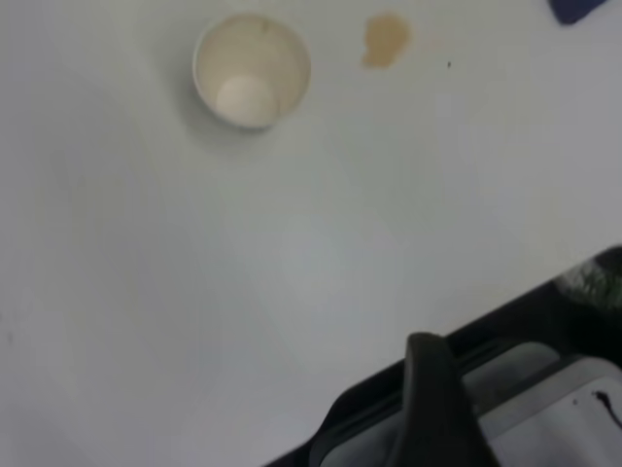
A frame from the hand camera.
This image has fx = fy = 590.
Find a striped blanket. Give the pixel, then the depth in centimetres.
not in the image
Where in the image do you see the white paper cup, and how far from the camera (in centimetres)?
(251, 71), 56.2 centimetres
